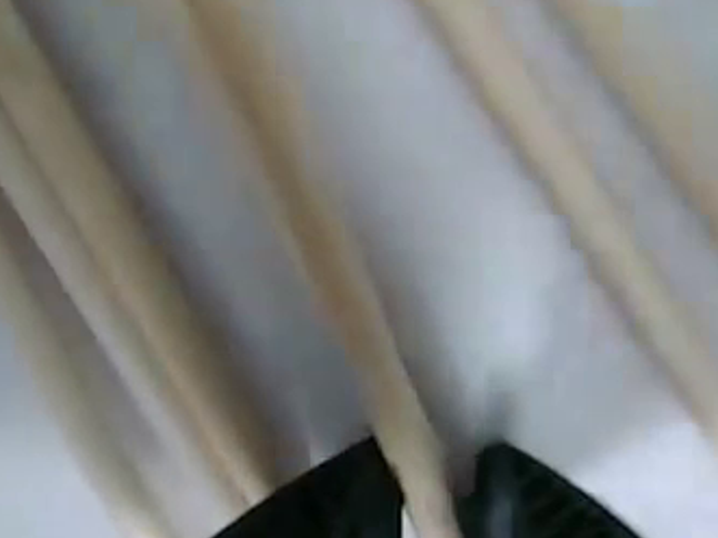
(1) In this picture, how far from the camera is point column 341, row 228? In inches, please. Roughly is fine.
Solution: 5 inches
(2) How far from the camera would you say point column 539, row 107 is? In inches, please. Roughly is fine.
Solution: 4 inches
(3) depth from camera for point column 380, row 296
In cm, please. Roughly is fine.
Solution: 12 centimetres
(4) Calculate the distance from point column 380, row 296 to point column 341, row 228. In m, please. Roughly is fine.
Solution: 0.01 metres
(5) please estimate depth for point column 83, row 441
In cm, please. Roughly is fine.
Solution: 13 centimetres
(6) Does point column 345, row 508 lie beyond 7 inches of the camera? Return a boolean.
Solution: False
